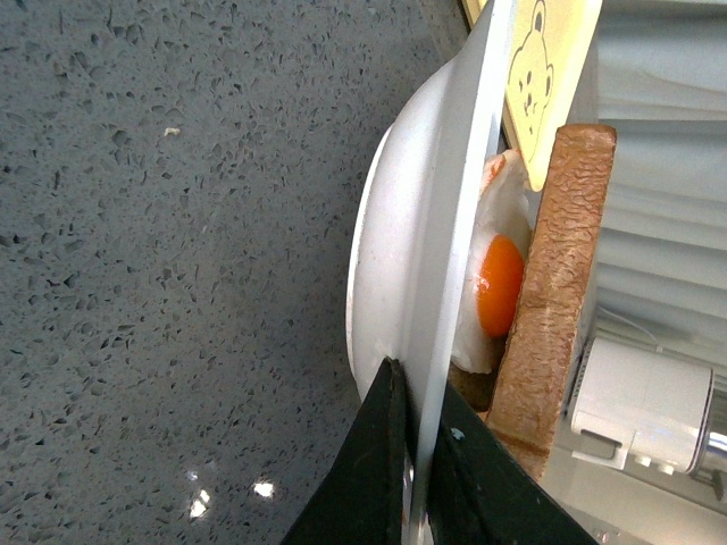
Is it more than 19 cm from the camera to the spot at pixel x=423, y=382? no
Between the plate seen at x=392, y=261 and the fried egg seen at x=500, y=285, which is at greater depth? the fried egg
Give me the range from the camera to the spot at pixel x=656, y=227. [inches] ~31.0 in
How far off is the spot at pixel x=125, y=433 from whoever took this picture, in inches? ~4.4 in
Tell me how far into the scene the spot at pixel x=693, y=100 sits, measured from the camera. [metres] ~0.503 m
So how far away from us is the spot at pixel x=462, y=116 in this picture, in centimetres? ~7.6 cm
